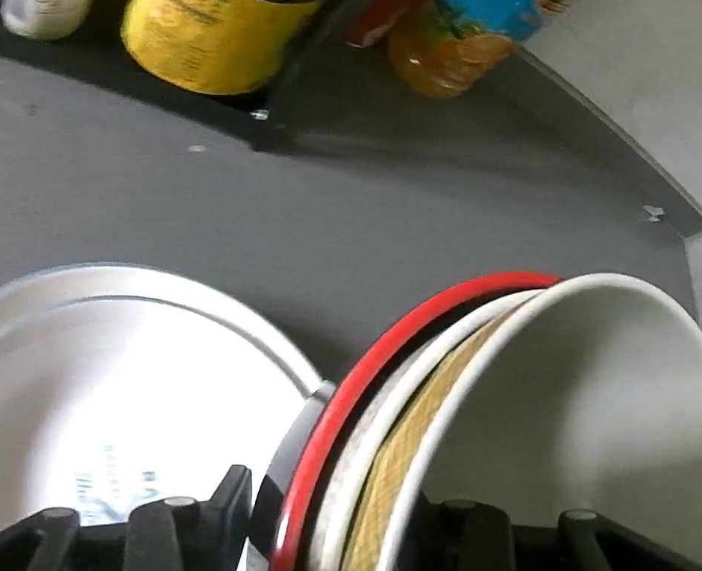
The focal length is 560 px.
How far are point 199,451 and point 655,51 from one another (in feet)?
1.667

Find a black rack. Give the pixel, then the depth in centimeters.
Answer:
[208, 103], 29.6 centimeters

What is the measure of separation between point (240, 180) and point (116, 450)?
0.168 m

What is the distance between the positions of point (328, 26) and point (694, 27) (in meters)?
0.378

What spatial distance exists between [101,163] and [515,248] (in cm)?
30.9

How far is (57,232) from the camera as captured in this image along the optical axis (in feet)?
0.819

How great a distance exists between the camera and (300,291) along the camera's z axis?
31.3 centimetres

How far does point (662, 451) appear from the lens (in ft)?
0.544

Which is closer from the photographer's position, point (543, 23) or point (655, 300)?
point (655, 300)

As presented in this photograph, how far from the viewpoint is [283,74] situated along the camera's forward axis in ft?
0.968

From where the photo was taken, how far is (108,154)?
279mm

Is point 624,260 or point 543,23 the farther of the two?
point 624,260

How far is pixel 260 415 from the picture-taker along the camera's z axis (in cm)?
25.0

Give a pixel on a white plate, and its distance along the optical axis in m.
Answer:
(89, 416), 0.221 m

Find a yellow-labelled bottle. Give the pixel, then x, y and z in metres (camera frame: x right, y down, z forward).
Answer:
[208,13], at (-0.066, -0.133, 0.242)

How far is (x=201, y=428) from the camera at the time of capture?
0.804 ft

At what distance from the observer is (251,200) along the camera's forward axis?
12.47 inches

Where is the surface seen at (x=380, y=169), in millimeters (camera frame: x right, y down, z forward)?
(20, -80, 381)

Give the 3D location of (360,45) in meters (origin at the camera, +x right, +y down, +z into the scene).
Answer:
(0.009, -0.191, 0.416)

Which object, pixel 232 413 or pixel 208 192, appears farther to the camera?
pixel 208 192
